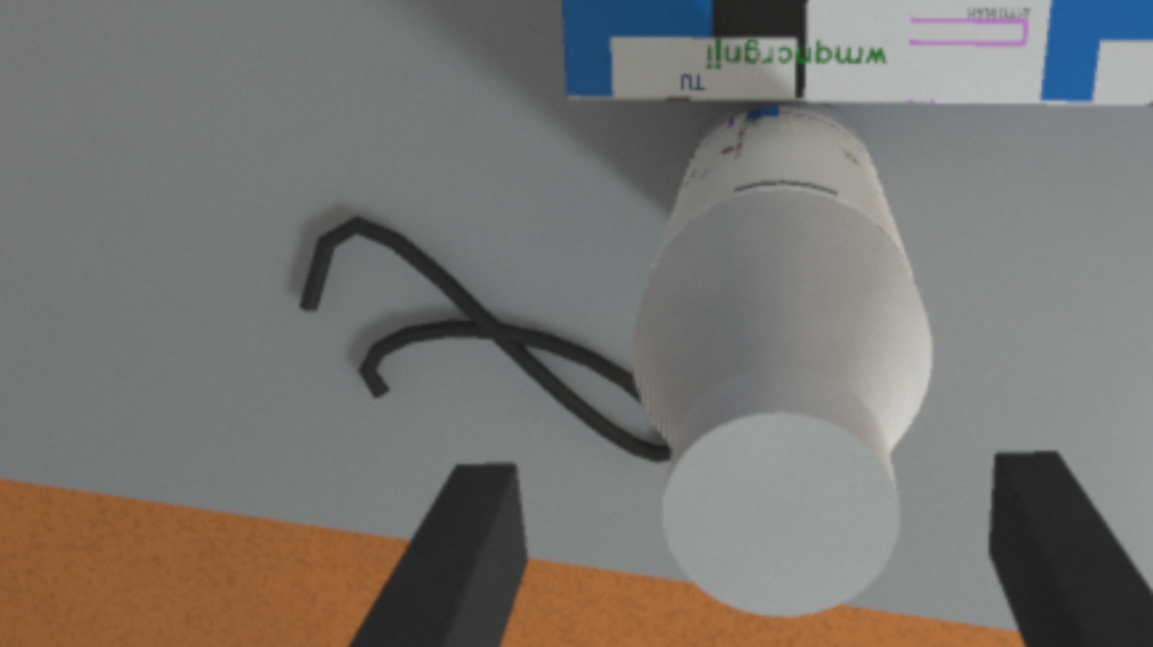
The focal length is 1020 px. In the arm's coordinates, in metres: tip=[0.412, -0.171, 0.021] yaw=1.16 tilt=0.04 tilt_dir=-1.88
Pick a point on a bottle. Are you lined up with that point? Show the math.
Bottle: at (780, 324)
Going straight down, the gripper lands at: (757, 459)
Error right in the picture ≈ 0.003 m
Error up in the picture ≈ 0.008 m
Picture right, in the arm's axes = (cos(yaw), sin(yaw)) = (cos(1.16), sin(1.16)) = (0.399, 0.917)
Picture up, in the arm's axes = (-sin(yaw), cos(yaw)) = (-0.917, 0.399)
Move = error right · picture right + error up · picture up = 0.003 · (0.399, 0.917) + 0.008 · (-0.917, 0.399) = (-0.006, 0.006) m
New position = tip + move = (0.412, -0.171) + (-0.006, 0.006) = (0.406, -0.165) m
Distance to move = √((-0.006)² + 0.006²) = 0.008 m
Lined up (within 0.02 m)? 0.008 < 0.02, so yes
